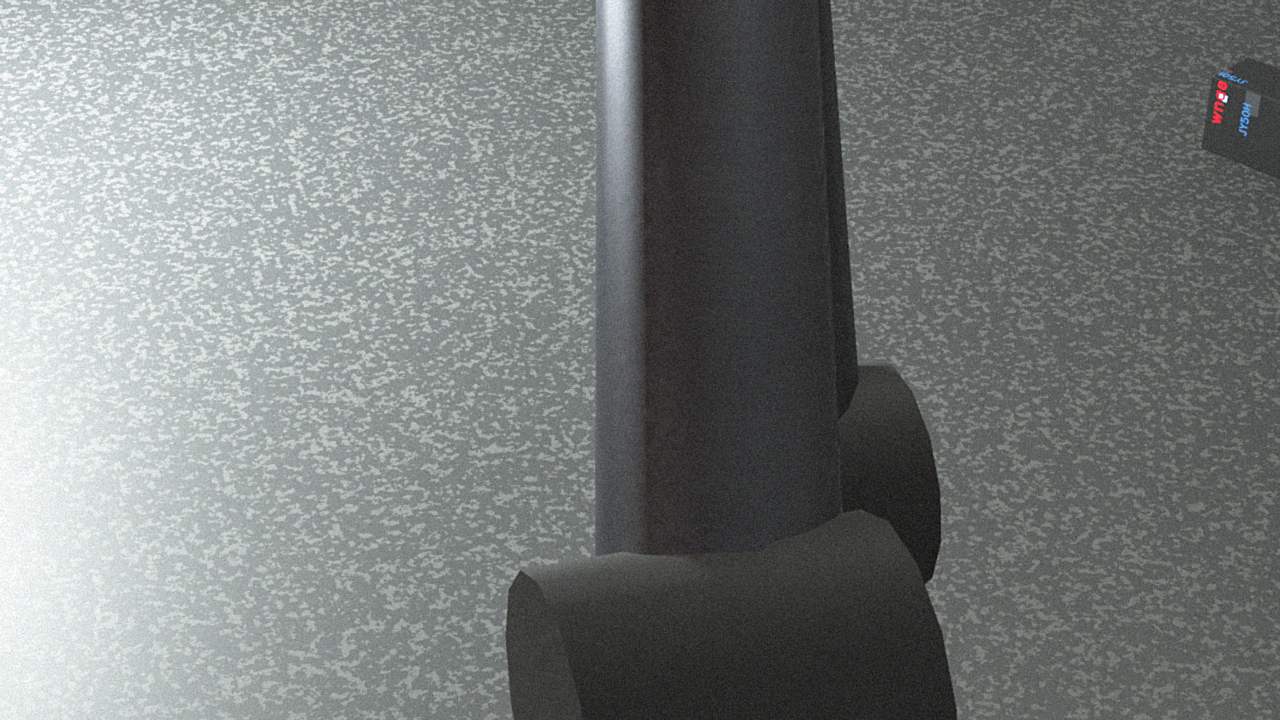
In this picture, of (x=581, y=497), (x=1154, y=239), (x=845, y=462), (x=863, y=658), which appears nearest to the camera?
(x=863, y=658)

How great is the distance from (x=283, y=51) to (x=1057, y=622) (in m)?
0.603

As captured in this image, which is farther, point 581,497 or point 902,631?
point 581,497

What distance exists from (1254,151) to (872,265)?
225mm

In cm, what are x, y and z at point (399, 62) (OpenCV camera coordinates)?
(-13.0, -16.1, 137.4)

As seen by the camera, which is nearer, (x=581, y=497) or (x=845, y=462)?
(x=845, y=462)

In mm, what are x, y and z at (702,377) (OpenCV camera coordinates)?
(14, 4, 572)

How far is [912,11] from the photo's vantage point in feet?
4.723

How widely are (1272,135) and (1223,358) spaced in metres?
0.183

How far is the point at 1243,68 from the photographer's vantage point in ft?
4.235

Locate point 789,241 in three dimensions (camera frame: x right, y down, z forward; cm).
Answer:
(3.5, -2.8, 59.5)

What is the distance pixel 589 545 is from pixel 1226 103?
0.463 metres

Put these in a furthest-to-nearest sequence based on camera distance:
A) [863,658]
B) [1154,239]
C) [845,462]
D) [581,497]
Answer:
[1154,239], [581,497], [845,462], [863,658]

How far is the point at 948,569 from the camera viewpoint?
1003 mm

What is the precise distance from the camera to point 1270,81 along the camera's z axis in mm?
1279

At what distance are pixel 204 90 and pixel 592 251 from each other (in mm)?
263

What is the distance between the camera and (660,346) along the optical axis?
580mm

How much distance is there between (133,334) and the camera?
113.8cm

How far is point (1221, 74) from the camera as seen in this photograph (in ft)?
4.214

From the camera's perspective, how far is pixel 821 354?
59.0cm

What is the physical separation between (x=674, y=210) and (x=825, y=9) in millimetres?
176

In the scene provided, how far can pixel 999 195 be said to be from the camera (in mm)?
1260

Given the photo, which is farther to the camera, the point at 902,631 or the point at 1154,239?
the point at 1154,239
